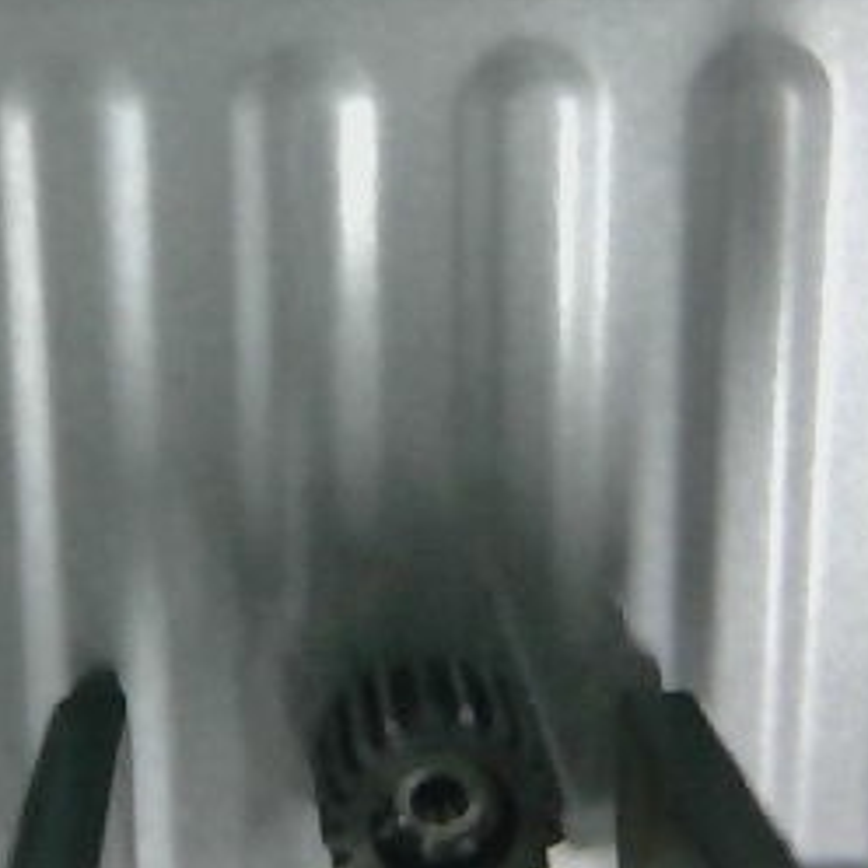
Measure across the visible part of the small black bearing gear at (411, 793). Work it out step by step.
Physical size ≈ 2.1 cm
Edges: (318, 804), (555, 778)
Size in pixels = √((555 − 318)² + (804 − 778)²) = 238 px
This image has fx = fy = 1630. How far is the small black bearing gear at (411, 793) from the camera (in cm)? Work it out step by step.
Depth = focal length × physical size ÷ size in pixels = 1630 × 2.1 ÷ 238 = 14.4 cm
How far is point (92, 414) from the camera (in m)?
0.148
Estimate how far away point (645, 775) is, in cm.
14.4
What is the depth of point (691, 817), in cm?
13.1
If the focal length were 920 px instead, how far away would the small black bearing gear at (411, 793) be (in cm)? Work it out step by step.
Depth = focal length × physical size ÷ size in pixels = 920 × 2.1 ÷ 238 = 8.1 cm
